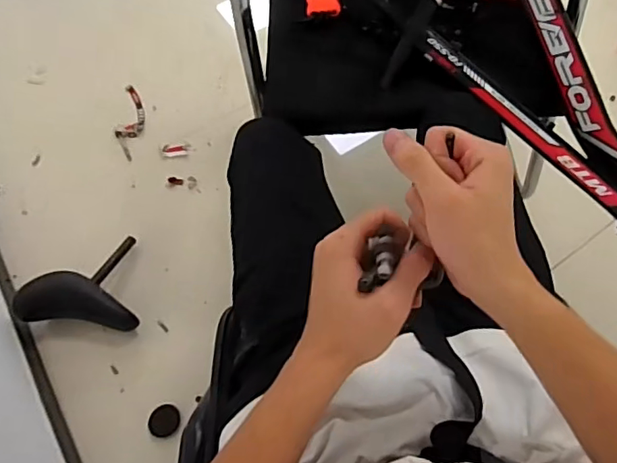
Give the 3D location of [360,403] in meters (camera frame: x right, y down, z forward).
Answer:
(0.047, 0.144, 0.461)

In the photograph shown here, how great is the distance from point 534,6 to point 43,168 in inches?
45.43

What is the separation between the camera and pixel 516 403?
0.451m

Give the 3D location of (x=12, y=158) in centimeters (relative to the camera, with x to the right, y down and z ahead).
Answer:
(-69.3, -18.0, 137.5)

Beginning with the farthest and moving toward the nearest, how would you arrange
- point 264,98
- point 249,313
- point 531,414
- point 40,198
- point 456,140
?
1. point 40,198
2. point 264,98
3. point 249,313
4. point 531,414
5. point 456,140

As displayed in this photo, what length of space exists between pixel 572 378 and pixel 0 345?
3.393 ft

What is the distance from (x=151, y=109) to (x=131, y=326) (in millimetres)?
569

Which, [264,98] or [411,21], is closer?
[411,21]

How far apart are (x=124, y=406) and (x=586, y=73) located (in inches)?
39.06

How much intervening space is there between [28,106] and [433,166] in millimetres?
1379

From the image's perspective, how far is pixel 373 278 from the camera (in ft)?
1.144

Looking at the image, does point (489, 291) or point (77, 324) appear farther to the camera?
point (77, 324)

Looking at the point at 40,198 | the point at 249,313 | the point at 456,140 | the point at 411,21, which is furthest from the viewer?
the point at 40,198

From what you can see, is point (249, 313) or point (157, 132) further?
point (157, 132)

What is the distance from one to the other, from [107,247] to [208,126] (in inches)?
14.21

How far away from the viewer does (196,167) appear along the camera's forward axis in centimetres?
129.9

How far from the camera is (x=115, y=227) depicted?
1.254 metres

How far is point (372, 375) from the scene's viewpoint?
19.25 inches

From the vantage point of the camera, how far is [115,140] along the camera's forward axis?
1363 millimetres

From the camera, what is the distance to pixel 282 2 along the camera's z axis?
2.890 ft

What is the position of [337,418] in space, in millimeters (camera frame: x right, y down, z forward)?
(27, 151, 450)

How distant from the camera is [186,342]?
44.65 inches

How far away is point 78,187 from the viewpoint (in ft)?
4.336
